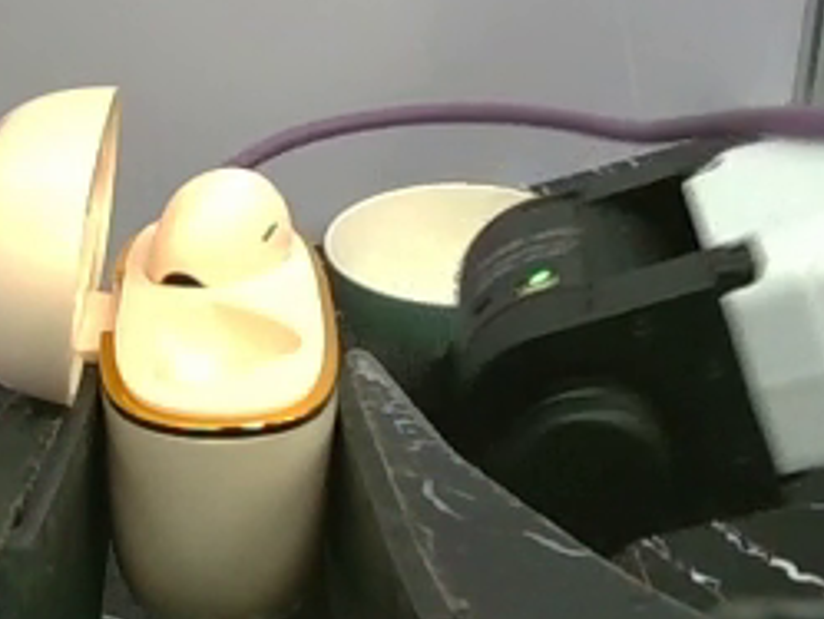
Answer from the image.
the earbud seen at (223, 230) breadth - 1.4cm
Distance (the earbud seen at (223, 230), the charging case seen at (216, 379)) - 1.9cm
